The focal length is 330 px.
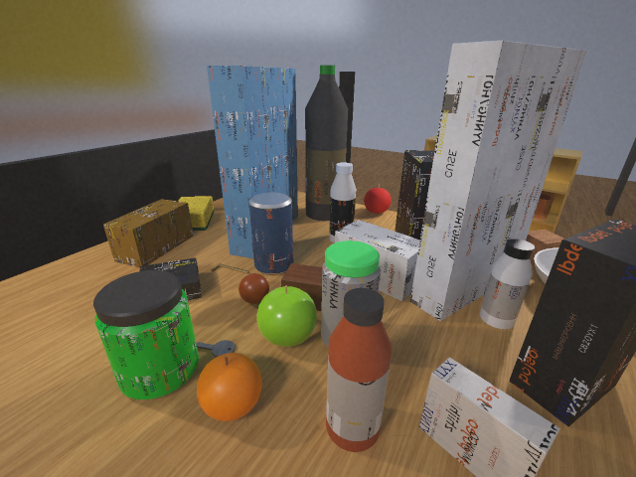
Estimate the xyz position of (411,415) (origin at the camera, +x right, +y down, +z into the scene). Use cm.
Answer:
(9.1, 17.2, 32.1)

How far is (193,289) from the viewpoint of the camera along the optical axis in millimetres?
475

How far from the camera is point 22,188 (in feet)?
1.969

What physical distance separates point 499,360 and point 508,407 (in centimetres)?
15.2

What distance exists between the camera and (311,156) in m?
0.693

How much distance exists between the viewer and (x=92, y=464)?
27.8 cm

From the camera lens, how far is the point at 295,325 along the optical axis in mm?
367

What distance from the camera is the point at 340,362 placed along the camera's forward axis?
0.251 m

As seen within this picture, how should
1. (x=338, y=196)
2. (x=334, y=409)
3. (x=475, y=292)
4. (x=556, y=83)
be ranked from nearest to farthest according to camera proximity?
(x=334, y=409), (x=556, y=83), (x=475, y=292), (x=338, y=196)

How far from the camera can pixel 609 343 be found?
0.268 meters

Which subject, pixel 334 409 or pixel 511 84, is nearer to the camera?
pixel 334 409

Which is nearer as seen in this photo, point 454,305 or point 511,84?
point 511,84

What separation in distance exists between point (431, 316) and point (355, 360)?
0.245 m

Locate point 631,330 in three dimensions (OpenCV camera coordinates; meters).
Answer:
(0.265, 0.078, 0.281)

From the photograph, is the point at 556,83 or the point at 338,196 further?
the point at 338,196

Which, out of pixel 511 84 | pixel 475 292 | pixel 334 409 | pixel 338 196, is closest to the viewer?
pixel 334 409

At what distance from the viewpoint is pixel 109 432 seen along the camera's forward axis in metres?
0.303

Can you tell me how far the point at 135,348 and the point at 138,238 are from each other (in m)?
0.289

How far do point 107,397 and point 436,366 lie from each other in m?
0.350

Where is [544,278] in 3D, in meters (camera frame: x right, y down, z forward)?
(0.330, 0.059, 0.485)

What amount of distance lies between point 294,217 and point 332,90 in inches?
10.67

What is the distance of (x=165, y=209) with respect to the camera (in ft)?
1.983

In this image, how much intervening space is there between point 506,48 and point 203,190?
820 millimetres
